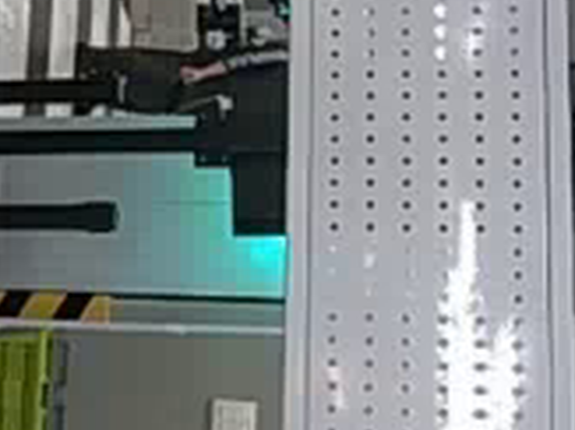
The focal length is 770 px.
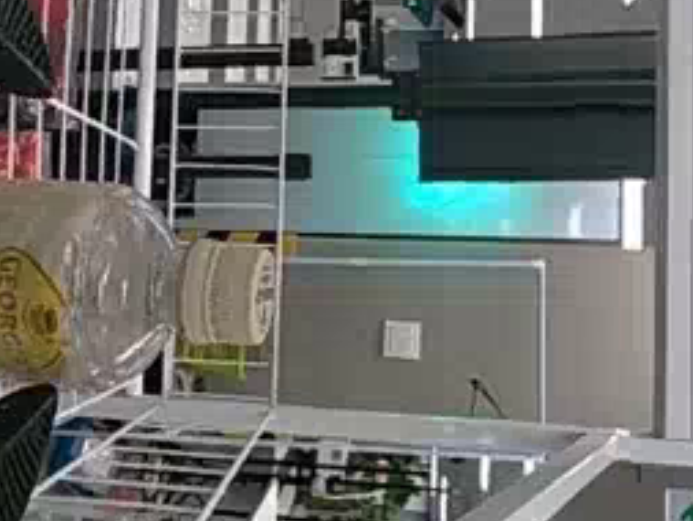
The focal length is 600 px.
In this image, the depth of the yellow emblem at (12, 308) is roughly 0.15 m.
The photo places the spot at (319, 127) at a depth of 2.11 m.
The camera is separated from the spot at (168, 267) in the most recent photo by 0.17 m.
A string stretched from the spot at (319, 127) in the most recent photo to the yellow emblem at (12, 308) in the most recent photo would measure 2.02 m.
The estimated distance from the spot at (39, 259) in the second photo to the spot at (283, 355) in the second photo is 1.94 m.
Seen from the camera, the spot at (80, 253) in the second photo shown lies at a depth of 0.15 m.
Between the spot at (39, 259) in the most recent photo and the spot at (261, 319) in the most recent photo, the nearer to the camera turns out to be the spot at (39, 259) in the most recent photo.
